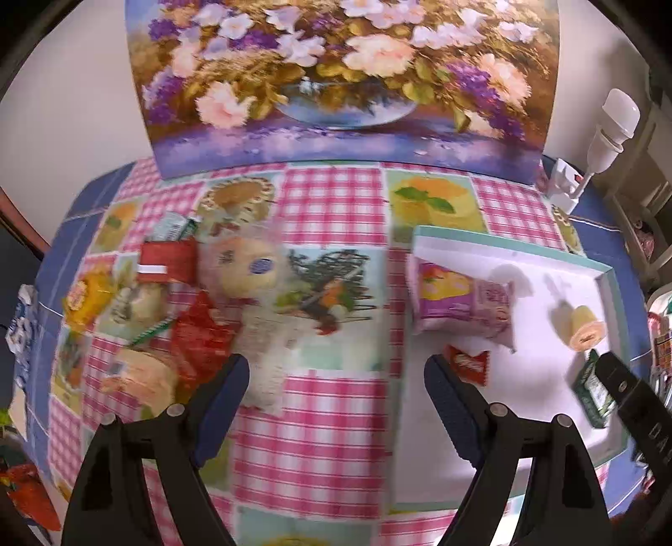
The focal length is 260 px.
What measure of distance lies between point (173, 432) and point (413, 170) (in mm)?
338

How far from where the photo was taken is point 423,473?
6.01 inches

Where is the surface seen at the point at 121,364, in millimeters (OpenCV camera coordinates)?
(-190, 67, 163)

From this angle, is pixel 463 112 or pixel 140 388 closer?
pixel 140 388

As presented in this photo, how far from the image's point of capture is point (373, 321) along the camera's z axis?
0.213 metres

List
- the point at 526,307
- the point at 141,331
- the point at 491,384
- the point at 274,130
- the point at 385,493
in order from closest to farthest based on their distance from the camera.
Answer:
the point at 385,493
the point at 491,384
the point at 526,307
the point at 141,331
the point at 274,130

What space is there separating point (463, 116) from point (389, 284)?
0.231m

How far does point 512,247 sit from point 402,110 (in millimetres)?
197

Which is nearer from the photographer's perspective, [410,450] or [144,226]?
[410,450]

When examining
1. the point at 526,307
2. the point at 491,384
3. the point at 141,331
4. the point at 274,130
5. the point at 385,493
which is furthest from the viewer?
the point at 274,130

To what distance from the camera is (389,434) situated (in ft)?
0.564

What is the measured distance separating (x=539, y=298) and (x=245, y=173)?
15.27 inches

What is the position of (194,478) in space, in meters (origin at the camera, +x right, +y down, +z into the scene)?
(-0.035, 0.047, 0.044)

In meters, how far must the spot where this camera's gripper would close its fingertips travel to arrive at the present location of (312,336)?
0.083

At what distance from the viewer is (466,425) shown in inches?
2.67

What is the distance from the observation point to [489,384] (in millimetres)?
177

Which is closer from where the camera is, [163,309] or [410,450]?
[410,450]

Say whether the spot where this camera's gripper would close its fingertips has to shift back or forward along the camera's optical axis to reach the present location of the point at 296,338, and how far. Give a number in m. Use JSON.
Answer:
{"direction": "forward", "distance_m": 0.070}

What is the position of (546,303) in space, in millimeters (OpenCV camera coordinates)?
(220, 15, 201)

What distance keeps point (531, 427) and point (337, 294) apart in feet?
0.607

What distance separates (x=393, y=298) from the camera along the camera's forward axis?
0.724ft

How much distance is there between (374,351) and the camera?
202 millimetres

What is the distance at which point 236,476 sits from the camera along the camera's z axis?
0.161 metres

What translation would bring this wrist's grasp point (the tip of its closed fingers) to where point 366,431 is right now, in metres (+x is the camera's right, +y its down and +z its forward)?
(0.025, 0.075, 0.044)

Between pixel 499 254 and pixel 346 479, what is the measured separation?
248 millimetres

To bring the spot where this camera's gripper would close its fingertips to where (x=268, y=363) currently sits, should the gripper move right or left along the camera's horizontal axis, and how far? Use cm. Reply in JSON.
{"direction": "left", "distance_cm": 5.0}

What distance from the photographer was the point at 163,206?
0.305 metres
